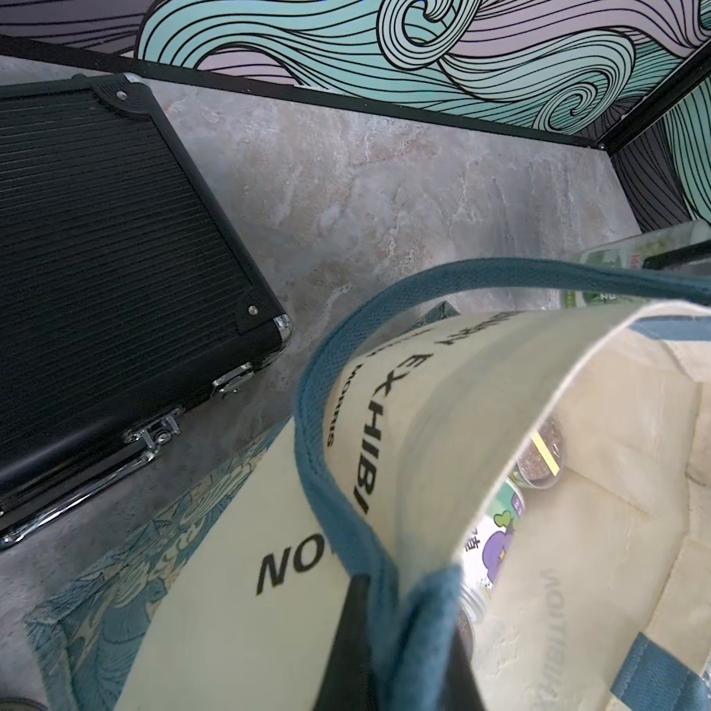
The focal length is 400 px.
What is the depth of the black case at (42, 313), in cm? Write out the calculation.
Real size ≈ 23.9 cm
Edges: (16, 85), (66, 513)
Size in pixels = √((66 − 16)² + (513 − 85)²) = 431 px
Depth = focal length × real size / size in pixels = 400 × 23.9 / 431 = 22.2 cm
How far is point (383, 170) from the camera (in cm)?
44.8
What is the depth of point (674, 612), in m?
0.250
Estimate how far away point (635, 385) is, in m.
0.257
